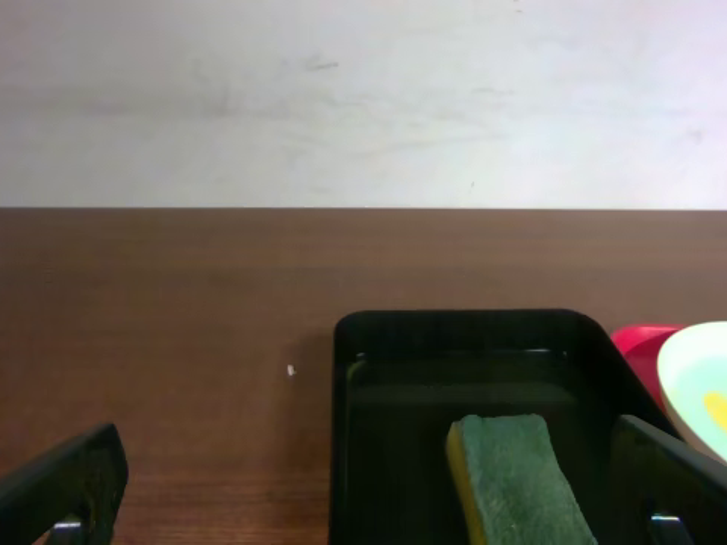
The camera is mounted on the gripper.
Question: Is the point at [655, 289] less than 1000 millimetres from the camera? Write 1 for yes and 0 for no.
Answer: 1

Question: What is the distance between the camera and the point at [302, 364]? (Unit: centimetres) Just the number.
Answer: 37.1

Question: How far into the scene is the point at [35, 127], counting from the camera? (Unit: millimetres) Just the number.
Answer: 575

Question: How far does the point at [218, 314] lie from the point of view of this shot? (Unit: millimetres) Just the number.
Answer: 425

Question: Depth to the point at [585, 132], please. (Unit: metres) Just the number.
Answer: 0.586

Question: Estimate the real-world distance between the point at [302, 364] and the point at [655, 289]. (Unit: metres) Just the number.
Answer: 0.346

